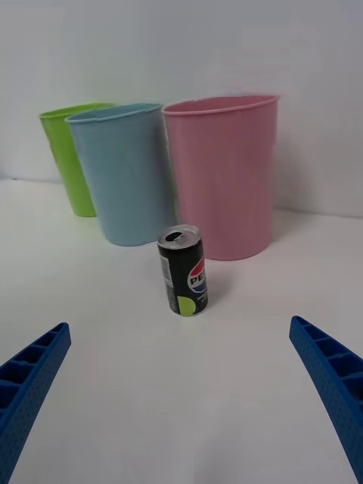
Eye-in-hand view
gripper opening for the can (metres): 0.05
est. distance the can at (182, 270) to the pink bin at (221, 175) (metres): 0.14
object length the can (metres): 0.11
camera range to the can (metres): 0.34
